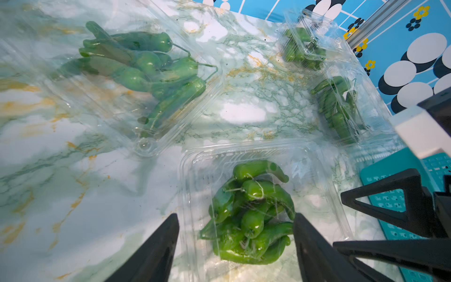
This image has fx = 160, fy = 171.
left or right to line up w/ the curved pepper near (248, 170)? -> right
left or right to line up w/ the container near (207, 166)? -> left
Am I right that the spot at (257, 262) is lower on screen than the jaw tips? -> yes
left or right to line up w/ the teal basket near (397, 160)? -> right
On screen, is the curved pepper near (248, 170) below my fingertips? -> no
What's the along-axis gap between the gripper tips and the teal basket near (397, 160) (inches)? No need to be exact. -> about 6 in
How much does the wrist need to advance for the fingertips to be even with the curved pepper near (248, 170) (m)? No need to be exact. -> about 0.09 m
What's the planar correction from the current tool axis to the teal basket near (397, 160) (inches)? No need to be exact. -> right: 11 in / down: 3 in
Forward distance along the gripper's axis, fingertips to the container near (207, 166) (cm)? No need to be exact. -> about 10 cm
